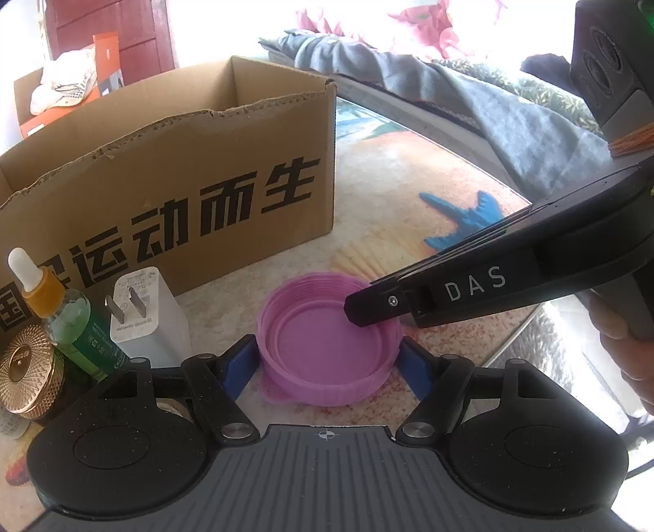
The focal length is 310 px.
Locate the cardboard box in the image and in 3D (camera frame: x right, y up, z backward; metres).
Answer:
[163, 197], at (-0.080, 0.035, -0.132)

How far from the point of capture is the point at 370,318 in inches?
5.40

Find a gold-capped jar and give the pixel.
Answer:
(24, 368)

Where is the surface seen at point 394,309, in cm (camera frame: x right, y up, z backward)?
(2.6, -1.5, -11.9)

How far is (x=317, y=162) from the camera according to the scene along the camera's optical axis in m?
0.169

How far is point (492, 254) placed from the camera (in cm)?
6.6

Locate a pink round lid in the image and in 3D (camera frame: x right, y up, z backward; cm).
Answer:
(323, 344), at (-0.3, -3.7, -15.0)

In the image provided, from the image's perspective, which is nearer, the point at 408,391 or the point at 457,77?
the point at 408,391

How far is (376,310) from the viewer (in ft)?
0.428

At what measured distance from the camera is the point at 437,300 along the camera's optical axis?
86 mm

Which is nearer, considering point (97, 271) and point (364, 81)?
point (97, 271)

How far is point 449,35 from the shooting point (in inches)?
20.04

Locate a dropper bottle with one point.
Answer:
(61, 311)

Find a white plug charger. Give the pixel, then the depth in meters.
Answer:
[143,315], 0.116 meters

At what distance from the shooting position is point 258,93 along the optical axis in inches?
9.07

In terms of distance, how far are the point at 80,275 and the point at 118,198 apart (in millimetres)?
52

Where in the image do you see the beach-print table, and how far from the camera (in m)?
[368, 229], 0.224 m

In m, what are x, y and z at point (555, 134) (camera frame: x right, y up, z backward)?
(0.272, 0.162, -0.266)

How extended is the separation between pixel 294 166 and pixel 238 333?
98 mm

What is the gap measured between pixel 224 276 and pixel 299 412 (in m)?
0.100

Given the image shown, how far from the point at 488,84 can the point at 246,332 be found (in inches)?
17.40

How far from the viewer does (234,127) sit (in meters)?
0.128

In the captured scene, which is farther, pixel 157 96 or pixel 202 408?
pixel 157 96
